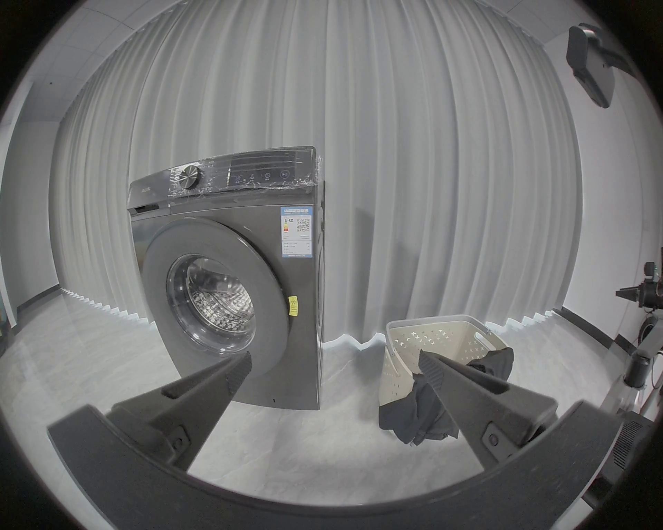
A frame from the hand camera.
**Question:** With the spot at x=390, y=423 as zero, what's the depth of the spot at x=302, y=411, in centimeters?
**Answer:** approx. 20.9 cm

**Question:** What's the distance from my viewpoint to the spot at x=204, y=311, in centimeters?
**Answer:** approx. 54.7 cm

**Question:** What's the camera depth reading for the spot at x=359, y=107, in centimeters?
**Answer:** approx. 66.2 cm

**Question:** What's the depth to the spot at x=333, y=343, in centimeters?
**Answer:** approx. 97.8 cm

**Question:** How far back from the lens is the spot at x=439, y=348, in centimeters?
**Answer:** approx. 62.2 cm

